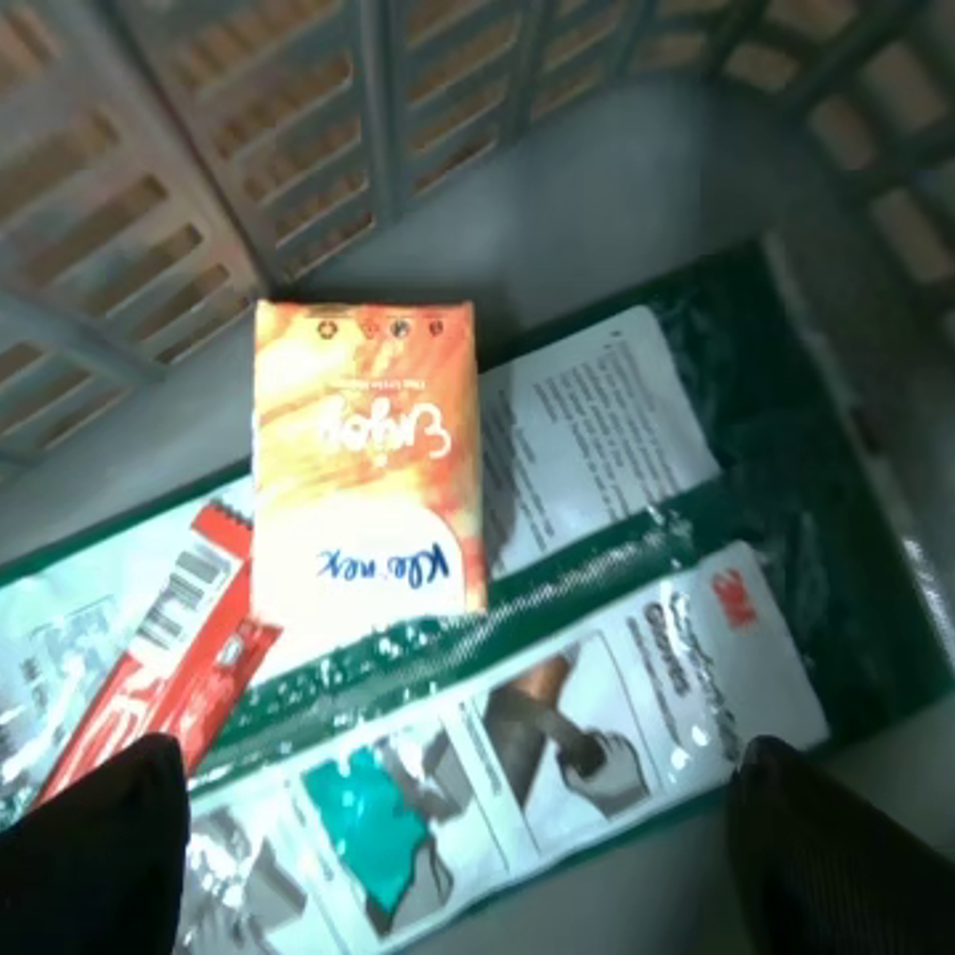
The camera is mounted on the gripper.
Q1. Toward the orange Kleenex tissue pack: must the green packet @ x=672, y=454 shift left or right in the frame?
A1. left

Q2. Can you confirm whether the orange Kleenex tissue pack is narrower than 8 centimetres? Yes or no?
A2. yes

